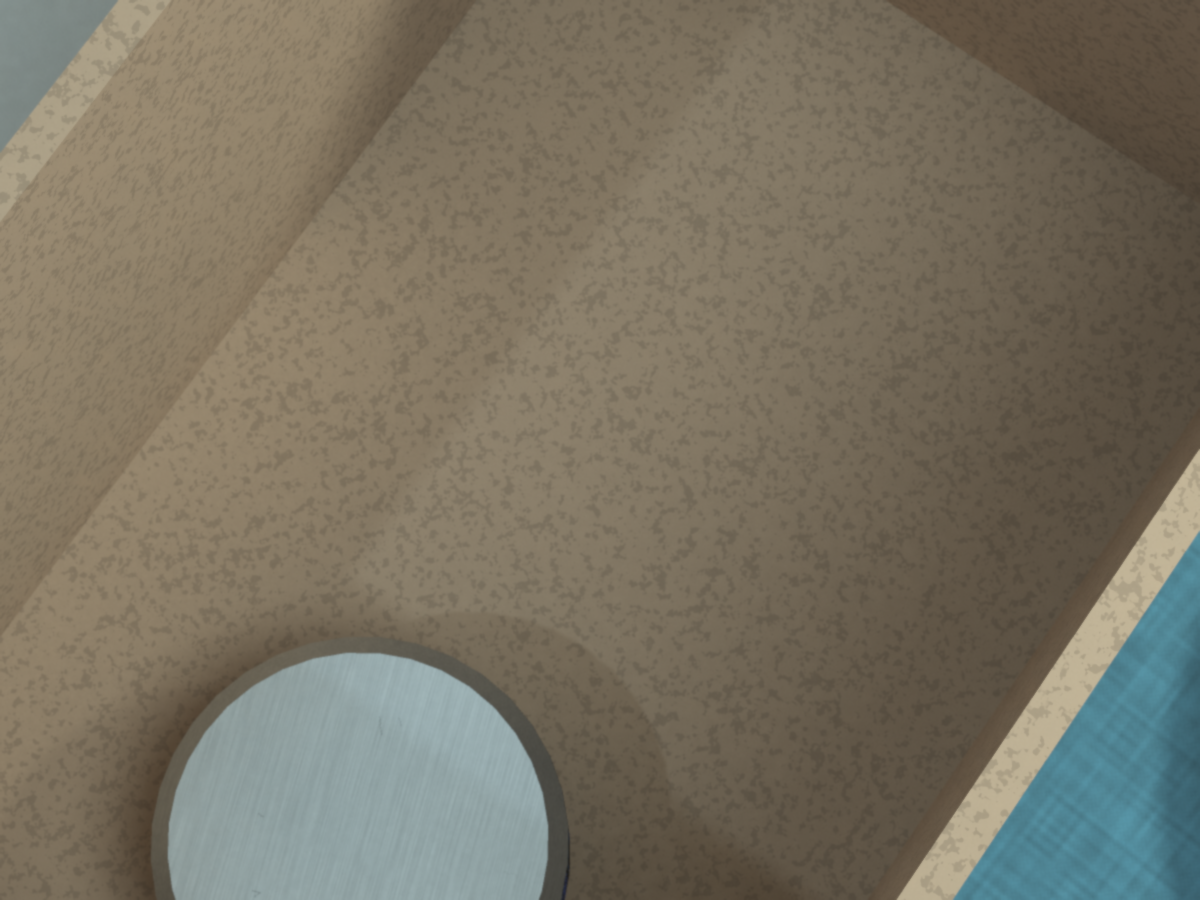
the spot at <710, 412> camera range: 0.685 m
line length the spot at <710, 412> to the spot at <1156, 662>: 0.111 m
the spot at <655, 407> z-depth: 0.686 m
